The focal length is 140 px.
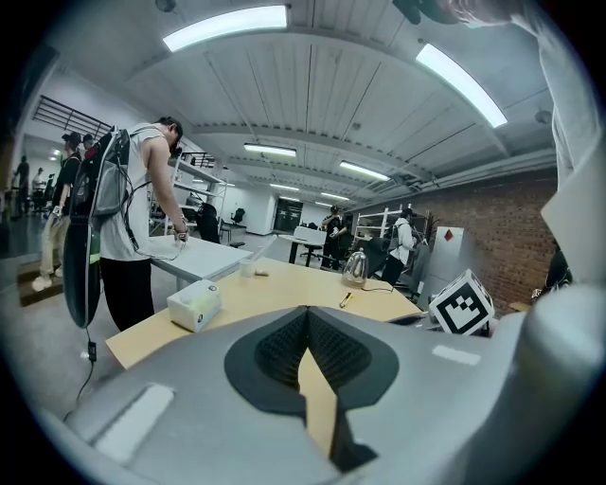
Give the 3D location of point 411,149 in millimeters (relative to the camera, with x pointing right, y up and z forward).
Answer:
(2004, 1691, 2046)

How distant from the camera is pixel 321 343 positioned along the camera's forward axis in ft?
0.28

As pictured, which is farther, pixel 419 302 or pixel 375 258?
pixel 419 302

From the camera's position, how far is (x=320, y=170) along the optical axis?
13.283ft

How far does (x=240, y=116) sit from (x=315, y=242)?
2789mm

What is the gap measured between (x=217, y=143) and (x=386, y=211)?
4.83 metres

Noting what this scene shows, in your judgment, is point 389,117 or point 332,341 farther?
point 389,117

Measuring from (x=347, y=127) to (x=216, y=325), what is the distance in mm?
2933

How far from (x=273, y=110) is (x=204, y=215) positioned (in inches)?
79.18

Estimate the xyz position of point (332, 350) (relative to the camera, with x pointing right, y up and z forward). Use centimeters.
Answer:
(1.8, -6.9, 7.5)

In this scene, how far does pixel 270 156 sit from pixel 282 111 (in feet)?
6.01

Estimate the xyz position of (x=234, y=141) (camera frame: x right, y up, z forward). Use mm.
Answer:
(-1703, 2378, 2879)

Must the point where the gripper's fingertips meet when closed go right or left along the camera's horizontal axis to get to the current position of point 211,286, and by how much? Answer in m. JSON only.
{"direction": "left", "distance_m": 0.277}

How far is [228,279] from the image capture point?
0.59 m

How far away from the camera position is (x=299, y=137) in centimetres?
237.5

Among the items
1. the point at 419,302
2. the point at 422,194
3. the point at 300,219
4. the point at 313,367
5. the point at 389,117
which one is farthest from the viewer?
the point at 300,219

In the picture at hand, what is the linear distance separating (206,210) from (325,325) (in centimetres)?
190.3

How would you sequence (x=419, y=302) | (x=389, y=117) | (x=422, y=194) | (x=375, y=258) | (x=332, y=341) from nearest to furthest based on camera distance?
(x=332, y=341) < (x=375, y=258) < (x=389, y=117) < (x=419, y=302) < (x=422, y=194)

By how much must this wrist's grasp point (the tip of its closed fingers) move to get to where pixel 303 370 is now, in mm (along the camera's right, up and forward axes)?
(-10, -235, 138)

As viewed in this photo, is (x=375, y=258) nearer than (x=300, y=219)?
Yes

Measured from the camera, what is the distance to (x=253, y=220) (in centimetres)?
483.2

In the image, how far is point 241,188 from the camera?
4765 mm

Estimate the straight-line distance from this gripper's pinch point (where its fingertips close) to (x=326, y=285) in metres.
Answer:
0.71

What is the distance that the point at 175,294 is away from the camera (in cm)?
27.8

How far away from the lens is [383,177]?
2.79 m

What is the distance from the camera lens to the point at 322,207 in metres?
4.74

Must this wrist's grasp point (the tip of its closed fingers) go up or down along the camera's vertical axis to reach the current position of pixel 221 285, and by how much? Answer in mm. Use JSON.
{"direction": "down", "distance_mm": 140}
